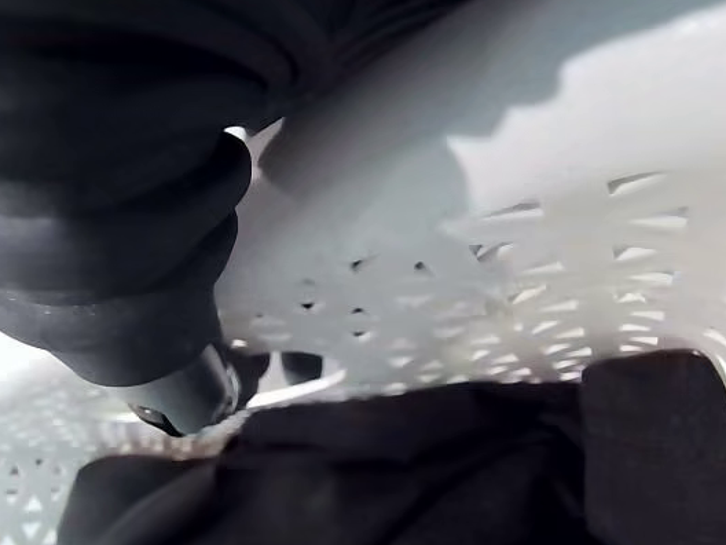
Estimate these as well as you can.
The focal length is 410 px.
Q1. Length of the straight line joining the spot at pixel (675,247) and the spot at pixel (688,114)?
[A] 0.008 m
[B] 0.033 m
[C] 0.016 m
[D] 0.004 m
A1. [B] 0.033 m

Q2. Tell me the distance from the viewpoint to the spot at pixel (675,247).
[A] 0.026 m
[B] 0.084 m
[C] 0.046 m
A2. [B] 0.084 m

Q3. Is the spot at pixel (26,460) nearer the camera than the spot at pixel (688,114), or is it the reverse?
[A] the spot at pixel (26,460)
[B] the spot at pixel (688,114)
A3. [B] the spot at pixel (688,114)

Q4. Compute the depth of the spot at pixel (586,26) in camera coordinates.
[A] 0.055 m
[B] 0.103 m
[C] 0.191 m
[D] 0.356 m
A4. [A] 0.055 m

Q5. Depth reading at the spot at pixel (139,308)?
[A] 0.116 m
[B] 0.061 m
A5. [B] 0.061 m

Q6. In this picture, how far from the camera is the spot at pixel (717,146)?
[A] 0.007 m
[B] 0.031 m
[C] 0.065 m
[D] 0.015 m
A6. [C] 0.065 m

